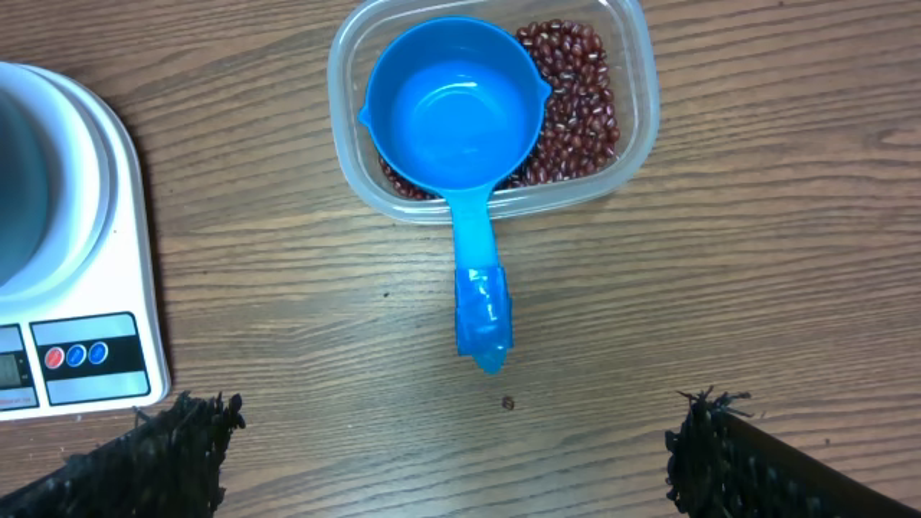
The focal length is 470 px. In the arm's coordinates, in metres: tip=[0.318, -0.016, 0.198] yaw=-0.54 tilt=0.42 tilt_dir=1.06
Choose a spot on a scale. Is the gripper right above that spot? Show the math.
Scale: at (81, 346)
Going straight down, the gripper lands at: (460, 328)
Offset right in the picture: about -0.239 m
Offset up in the picture: about -0.024 m
Picture right, in the arm's axes = (cos(yaw), sin(yaw)) = (cos(-0.54), sin(-0.54)) = (0.858, -0.514)
Picture up, in the arm's axes = (-sin(yaw), cos(yaw)) = (0.514, 0.858)
Move = offset right * picture right + offset up * picture up = -0.239 * (0.858, -0.514) + (-0.024) * (0.514, 0.858) = (-0.217, 0.102) m
Target = tip + move = (0.318, -0.016) + (-0.217, 0.102) = (0.101, 0.086) m
Length of the move = sqrt((-0.217)^2 + 0.102^2) = 0.240 m
Lined up (within 0.02 m)? 0.240 >= 0.02, so no
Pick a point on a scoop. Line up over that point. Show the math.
Scoop: at (458, 91)
Going straight down, the gripper lands at: (460, 328)
Offset right in the picture: about -0.002 m
Offset up in the picture: about 0.128 m
Picture right, in the arm's axes = (cos(yaw), sin(yaw)) = (cos(-0.54), sin(-0.54)) = (0.858, -0.514)
Picture up, in the arm's axes = (-sin(yaw), cos(yaw)) = (0.514, 0.858)
Move = offset right * picture right + offset up * picture up = -0.002 * (0.858, -0.514) + 0.128 * (0.514, 0.858) = (0.064, 0.111) m
Target = tip + move = (0.318, -0.016) + (0.064, 0.111) = (0.382, 0.095) m
Length of the move = sqrt(0.064^2 + 0.111^2) = 0.128 m
Lined up before the move (within 0.02 m)? 0.128 >= 0.02, so no
